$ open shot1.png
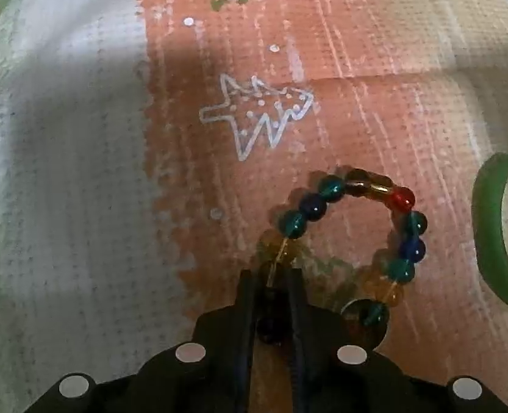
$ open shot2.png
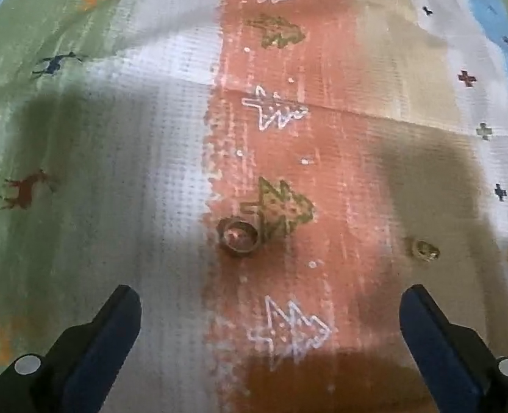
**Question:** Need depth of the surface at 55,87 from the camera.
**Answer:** 7.6 inches.

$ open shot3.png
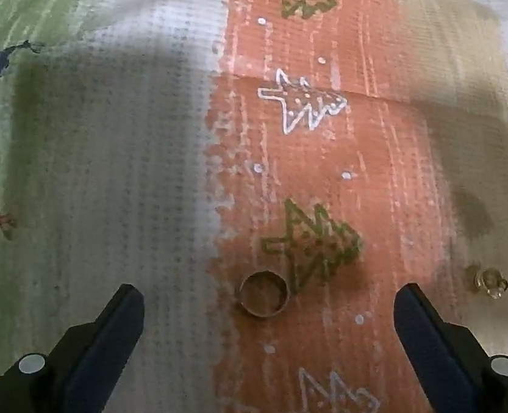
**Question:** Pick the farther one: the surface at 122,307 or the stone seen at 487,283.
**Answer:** The stone seen at 487,283.

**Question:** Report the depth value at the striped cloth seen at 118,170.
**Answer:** 5.6 inches.

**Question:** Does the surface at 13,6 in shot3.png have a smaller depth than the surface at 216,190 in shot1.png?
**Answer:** No.

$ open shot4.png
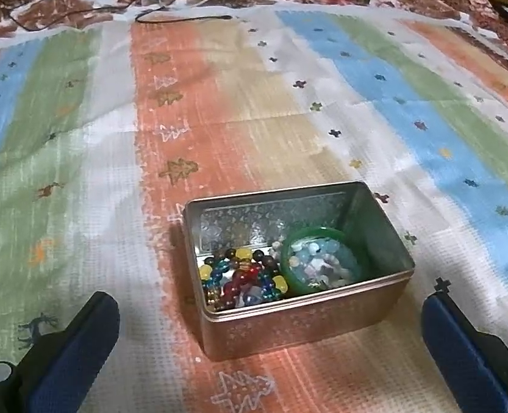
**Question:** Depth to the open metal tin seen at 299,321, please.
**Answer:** 8.9 inches.

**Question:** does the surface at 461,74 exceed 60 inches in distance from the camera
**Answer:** No.

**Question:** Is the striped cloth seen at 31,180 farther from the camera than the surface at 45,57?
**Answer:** No.

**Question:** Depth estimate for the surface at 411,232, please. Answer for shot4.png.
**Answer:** 13.1 inches.

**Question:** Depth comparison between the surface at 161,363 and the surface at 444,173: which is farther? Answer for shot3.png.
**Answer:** The surface at 444,173.

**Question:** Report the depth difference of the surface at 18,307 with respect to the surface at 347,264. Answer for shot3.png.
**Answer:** -1.3 inches.

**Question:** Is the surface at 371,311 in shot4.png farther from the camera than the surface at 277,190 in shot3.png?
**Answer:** Yes.

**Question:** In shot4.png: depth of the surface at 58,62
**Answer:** 21.5 inches.

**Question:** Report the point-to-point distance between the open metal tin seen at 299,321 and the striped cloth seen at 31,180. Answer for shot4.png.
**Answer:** 12.2 inches.

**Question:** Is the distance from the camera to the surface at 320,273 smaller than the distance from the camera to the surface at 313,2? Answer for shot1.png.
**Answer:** Yes.

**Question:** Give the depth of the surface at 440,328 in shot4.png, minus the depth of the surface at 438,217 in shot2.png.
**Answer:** -5.6 inches.

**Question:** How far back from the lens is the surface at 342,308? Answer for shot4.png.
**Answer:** 9.1 inches.

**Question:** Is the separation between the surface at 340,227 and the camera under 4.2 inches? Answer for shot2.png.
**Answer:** No.

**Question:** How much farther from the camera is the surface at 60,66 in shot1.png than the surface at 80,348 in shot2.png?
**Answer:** 2.0 inches.

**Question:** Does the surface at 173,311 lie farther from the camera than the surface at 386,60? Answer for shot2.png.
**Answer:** No.

